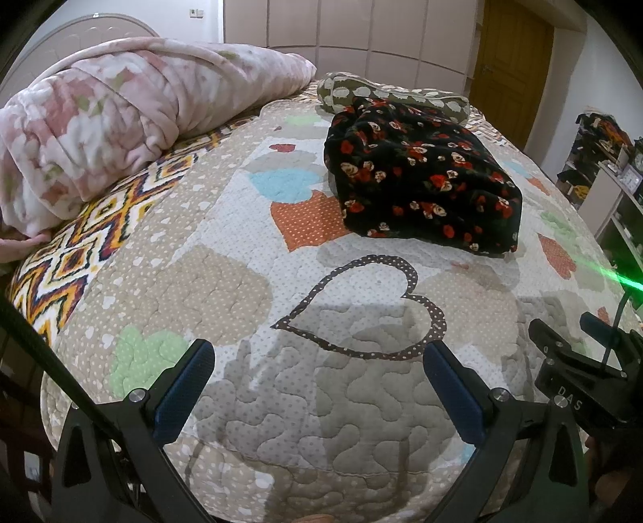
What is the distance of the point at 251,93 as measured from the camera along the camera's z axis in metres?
0.484

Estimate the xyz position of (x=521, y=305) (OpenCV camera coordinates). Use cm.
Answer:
(20.0, 3.6, 18.4)

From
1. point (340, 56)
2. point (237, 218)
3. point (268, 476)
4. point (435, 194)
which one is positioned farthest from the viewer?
point (340, 56)

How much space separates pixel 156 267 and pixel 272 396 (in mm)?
163

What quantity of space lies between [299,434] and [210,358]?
2.71 inches

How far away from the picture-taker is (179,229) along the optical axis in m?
0.236

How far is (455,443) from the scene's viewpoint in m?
0.112

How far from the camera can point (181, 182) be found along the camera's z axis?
11.76 inches

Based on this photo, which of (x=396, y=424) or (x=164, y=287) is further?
(x=164, y=287)

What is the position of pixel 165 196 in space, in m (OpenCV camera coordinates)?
(-0.209, -0.098, 0.278)

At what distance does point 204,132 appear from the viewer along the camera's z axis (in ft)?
1.524

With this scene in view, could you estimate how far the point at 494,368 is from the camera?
0.145 metres

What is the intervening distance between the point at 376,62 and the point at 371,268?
2.117m

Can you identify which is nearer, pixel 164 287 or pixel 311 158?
pixel 164 287

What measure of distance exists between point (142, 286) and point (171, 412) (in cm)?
16.7

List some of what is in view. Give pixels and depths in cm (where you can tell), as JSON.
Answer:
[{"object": "black floral garment", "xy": [422, 173], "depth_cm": 20.8}, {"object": "quilted bedspread", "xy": [361, 423], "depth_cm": 12.5}, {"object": "rolled pink floral blanket", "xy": [120, 113]}]

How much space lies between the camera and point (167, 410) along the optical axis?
0.060 m

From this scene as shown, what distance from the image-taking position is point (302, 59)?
841 mm
